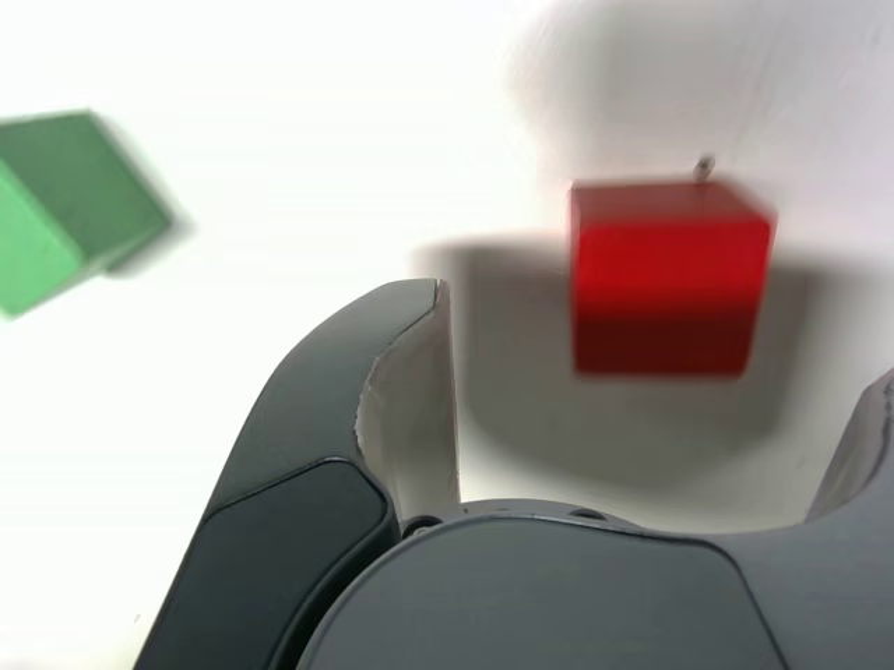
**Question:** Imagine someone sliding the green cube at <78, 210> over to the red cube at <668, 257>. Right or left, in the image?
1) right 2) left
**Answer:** 1) right

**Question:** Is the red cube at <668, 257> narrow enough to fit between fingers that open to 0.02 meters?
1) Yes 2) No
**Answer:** 2) No

